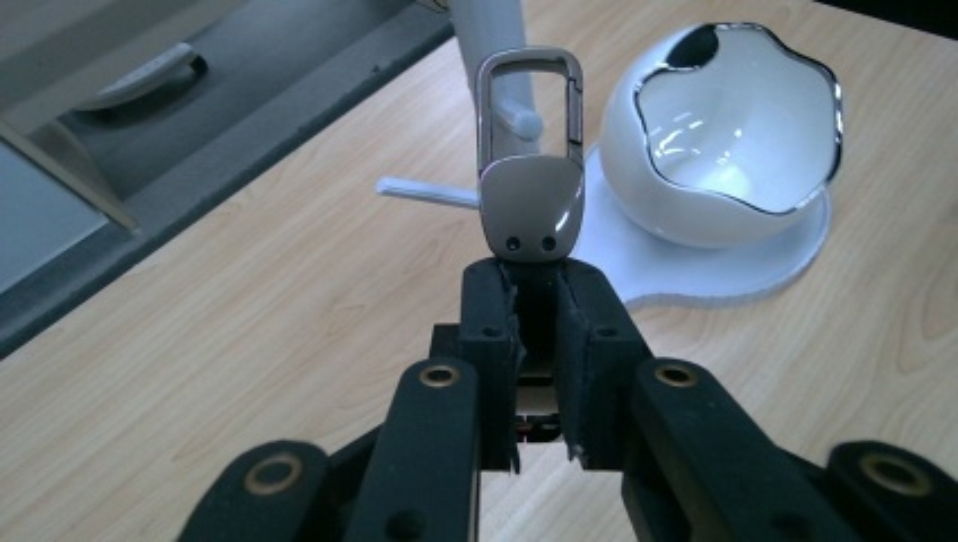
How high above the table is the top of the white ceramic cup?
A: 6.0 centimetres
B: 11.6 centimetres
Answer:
B
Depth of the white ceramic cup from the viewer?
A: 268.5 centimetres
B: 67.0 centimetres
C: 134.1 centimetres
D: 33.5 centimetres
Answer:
D
